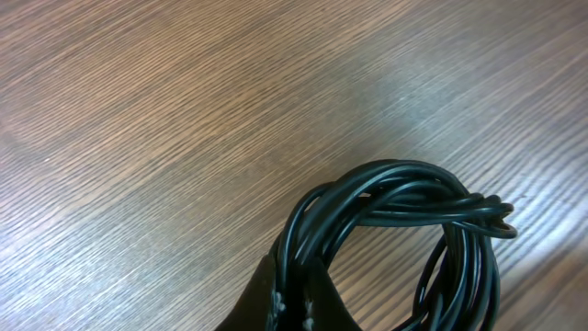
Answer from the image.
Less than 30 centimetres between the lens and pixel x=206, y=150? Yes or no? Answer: yes
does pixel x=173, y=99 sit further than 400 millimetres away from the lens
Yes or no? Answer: no
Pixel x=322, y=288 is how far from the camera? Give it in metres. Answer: about 0.070 metres
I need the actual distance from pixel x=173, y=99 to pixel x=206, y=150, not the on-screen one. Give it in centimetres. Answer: about 4.5 centimetres
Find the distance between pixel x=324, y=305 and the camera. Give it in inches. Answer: about 2.5 inches
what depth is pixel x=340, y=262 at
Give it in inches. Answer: about 8.7 inches
